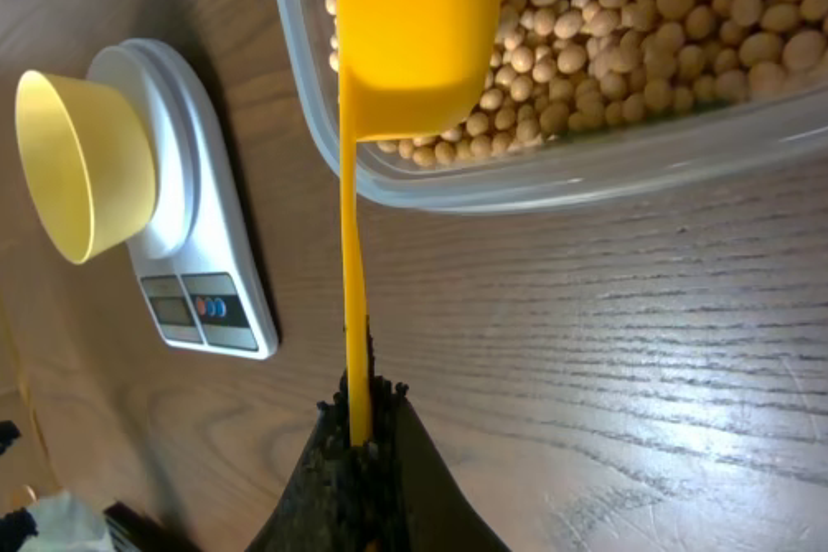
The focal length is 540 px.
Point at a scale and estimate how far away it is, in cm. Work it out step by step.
Pixel: (188, 249)
Edges: (133, 40), (219, 354)
Span in pixels = sqrt((219 - 133)^2 + (354 - 40)^2) = 326 px
Actual span: about 21.5 cm
Distance = focal length * actual span / span in pixels = 540 * 21.5 / 326 = 35.6 cm
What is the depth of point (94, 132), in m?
0.295
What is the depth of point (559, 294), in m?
0.206
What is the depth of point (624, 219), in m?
0.184
